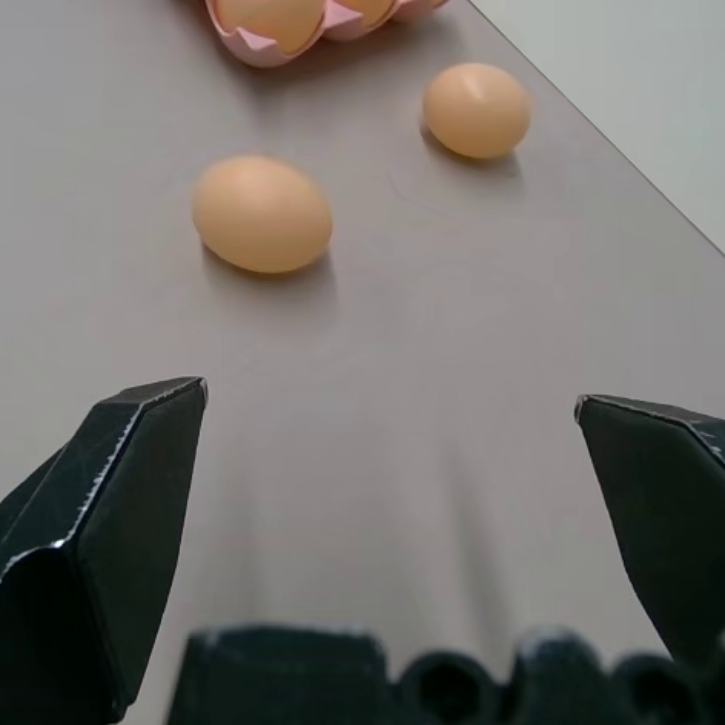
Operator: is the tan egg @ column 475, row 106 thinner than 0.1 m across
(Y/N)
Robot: Y.
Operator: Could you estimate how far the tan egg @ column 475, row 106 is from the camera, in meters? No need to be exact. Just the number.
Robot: 0.26
